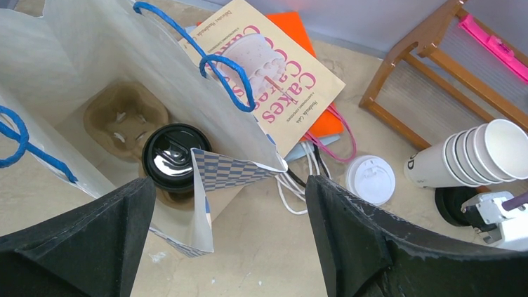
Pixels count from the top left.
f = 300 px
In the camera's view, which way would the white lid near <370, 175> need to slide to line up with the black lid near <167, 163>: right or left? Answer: left
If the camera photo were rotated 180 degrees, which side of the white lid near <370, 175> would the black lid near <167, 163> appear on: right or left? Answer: right
